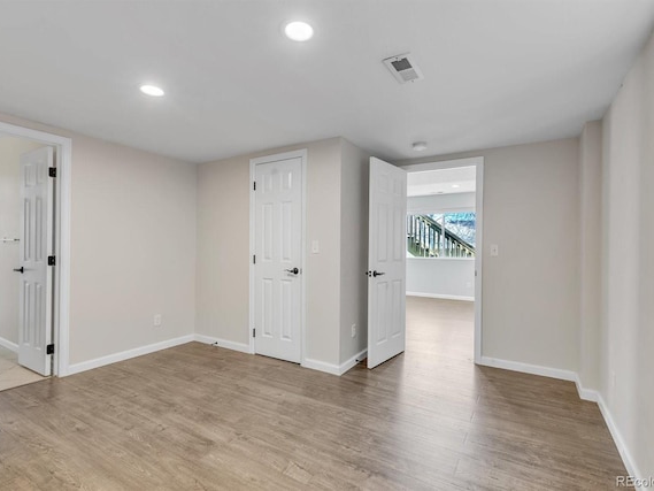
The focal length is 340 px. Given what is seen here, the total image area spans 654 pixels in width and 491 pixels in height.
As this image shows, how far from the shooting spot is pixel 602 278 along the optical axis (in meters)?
2.63

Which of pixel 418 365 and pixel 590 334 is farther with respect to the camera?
pixel 418 365

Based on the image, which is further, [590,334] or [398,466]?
[590,334]

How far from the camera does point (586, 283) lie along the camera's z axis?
282cm

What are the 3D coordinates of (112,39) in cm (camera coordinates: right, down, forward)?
(-109, -104, 170)

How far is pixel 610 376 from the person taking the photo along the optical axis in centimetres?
233

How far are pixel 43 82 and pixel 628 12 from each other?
3.21 meters

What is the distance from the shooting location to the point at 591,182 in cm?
278

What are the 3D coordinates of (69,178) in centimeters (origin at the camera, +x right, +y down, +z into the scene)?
(-242, -63, 315)

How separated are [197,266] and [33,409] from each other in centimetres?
219

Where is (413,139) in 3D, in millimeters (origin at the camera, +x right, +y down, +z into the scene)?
(843, -1035, 3313)

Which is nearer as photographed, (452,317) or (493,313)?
(493,313)

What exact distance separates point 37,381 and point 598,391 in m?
4.74

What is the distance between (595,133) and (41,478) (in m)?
4.37

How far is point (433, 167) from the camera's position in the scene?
12.8ft

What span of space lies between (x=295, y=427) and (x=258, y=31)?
2365 millimetres

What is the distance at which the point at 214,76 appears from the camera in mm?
2079

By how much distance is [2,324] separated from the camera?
3936 mm

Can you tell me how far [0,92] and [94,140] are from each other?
102 cm

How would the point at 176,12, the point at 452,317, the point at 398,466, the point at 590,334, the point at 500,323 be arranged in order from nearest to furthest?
the point at 176,12 < the point at 398,466 < the point at 590,334 < the point at 500,323 < the point at 452,317

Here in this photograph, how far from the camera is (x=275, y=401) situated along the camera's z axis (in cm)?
267

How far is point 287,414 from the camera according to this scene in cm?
246

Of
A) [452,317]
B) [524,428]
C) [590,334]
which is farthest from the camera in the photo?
[452,317]
